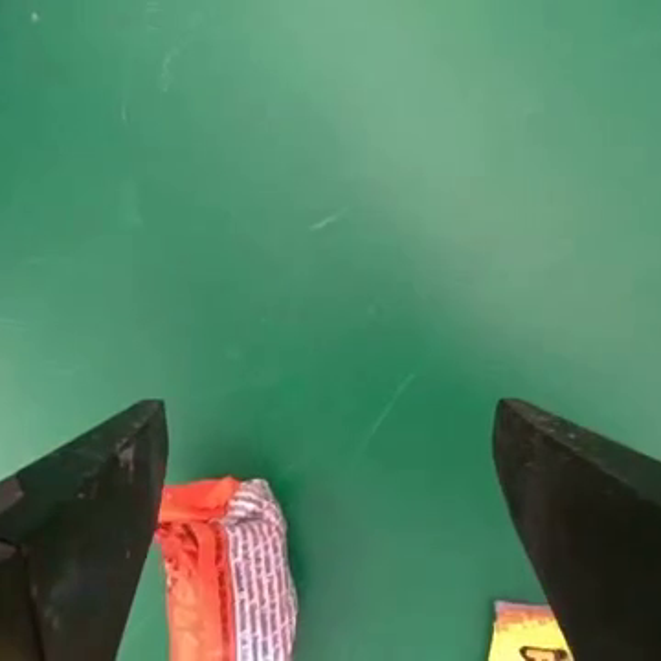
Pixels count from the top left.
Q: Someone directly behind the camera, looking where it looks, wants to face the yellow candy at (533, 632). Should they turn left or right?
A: right
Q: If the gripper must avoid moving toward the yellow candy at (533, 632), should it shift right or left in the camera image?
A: left
